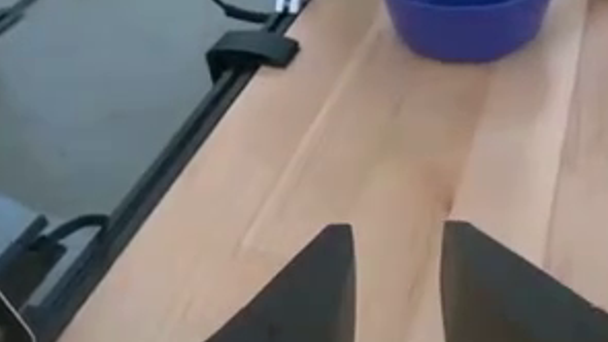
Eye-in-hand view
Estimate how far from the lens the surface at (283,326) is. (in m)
0.070m.
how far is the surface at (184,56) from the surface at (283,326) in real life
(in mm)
The distance is about 2009mm.
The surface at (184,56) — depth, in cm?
Roughly 201.5cm from the viewpoint.
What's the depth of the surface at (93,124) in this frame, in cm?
About 183.2cm from the camera.
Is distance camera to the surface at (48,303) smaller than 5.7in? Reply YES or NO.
NO
